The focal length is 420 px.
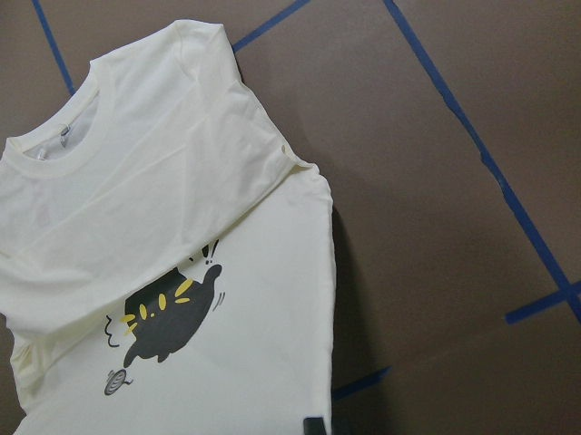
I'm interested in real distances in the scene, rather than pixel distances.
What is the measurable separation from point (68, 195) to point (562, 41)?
1.919 feet

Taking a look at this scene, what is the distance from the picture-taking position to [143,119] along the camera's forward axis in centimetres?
52.3

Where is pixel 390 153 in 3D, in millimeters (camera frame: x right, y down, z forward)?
(103, -65, 436)

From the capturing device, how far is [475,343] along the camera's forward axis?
15.64 inches

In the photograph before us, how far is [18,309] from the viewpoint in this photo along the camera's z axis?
556 millimetres

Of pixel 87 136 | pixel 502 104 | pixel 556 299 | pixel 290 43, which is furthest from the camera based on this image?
pixel 87 136

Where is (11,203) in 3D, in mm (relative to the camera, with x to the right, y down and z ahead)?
(-380, -17, 567)

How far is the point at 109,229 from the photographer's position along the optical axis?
524mm

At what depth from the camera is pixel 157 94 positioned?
517mm

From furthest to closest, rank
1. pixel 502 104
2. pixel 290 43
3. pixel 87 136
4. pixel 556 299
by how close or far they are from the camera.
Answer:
pixel 87 136, pixel 290 43, pixel 502 104, pixel 556 299

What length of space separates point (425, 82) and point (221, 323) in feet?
1.043

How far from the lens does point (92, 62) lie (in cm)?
55.8

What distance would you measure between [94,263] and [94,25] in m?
0.319

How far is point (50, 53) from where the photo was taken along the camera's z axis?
58.3 cm

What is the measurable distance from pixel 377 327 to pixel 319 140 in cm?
20.6

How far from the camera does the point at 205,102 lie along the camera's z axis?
501 mm

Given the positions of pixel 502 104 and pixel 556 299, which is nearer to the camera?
pixel 556 299

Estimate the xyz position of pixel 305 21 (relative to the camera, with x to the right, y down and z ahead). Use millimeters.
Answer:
(16, -221, 476)

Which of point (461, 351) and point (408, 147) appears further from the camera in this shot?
point (408, 147)

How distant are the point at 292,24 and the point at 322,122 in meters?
0.124

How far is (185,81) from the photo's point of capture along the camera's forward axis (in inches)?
20.03

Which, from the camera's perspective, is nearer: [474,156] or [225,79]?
[474,156]

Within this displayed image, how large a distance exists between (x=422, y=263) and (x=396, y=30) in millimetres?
246
